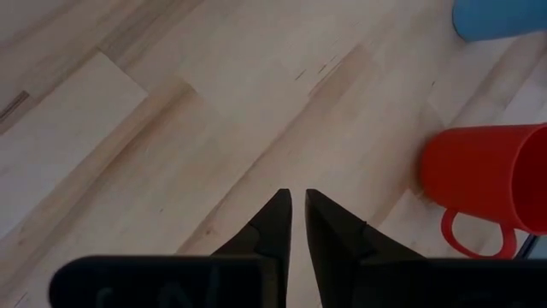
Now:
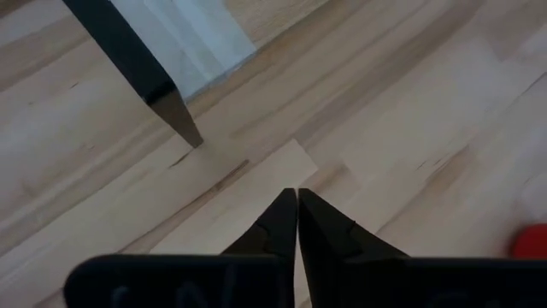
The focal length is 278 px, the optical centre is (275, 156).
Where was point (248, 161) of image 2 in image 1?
[27, 93]
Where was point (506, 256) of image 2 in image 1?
[413, 173]
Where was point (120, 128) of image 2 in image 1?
out of view
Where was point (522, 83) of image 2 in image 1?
out of view
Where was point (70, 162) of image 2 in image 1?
out of view
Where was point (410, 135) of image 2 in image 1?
[281, 35]
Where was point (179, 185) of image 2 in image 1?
out of view
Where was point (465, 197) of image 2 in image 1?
[361, 110]
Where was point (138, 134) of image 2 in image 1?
out of view
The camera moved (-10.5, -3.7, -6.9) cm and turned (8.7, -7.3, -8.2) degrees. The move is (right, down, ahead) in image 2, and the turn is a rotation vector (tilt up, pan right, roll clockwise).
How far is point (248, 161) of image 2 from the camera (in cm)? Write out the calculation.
Same point in image 1: (27, 93)
Lens distortion: small
With the camera's turn undone = (27, 93) rotated by (-8.7, 7.3, 8.2) degrees = (97, 112)
Disparity in x = 97 - 248 = -151 px
Pixels from centre = 97 - 275 = -178 px
Depth = (focal length * move right - pixels from centre * move ahead) / disparity = (278 * (-10.5) - (-178) * (-6.9)) / (-151) = (-2919 - 1228.2) / (-151) = -4147.2 / (-151) = 27.5 cm
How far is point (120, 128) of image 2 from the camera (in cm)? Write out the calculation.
Same point in image 1: out of view, so can't triangulate
Depth by eye ≈ 25.0 cm
